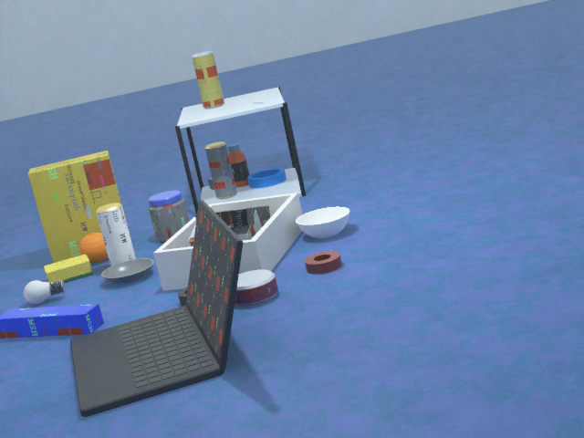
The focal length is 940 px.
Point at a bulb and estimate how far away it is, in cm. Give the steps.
Pixel: (42, 290)
Edges: (24, 292), (63, 292)
Span in the image = 63 - 24 = 39 px
Physical span: about 7.3 cm
Depth = focal length * physical span / span in the image = 940 * 7.3 / 39 = 175.9 cm
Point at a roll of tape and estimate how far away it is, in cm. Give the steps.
Pixel: (266, 178)
Edges: (248, 181), (285, 174)
Span in the image = sqrt((285 - 248)^2 + (181 - 174)^2) = 38 px
Physical span: about 9.4 cm
Depth = focal length * physical span / span in the image = 940 * 9.4 / 38 = 232.5 cm
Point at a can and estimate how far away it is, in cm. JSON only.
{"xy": [221, 170], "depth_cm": 227.9}
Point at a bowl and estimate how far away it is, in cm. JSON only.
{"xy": [323, 216], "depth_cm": 190.5}
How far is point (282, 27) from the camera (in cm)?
526.8
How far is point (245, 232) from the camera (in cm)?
172.4
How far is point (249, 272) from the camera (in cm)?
162.1
